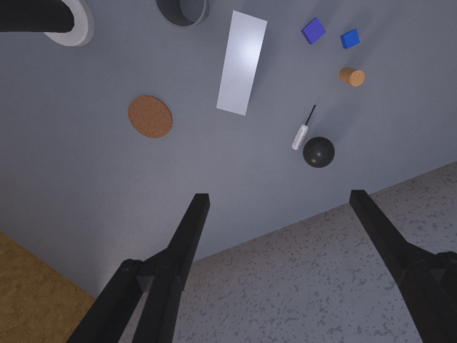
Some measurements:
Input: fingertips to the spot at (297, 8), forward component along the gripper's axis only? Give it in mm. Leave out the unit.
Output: 368
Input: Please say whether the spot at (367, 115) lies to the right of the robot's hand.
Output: yes
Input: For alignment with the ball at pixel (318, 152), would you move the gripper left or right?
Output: right
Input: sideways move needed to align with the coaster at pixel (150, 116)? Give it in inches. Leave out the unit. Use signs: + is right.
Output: -9.5
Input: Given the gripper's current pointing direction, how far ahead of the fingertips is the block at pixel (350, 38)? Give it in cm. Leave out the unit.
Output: 34.5
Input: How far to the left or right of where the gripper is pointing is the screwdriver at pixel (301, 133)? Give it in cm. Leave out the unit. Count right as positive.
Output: 7.6
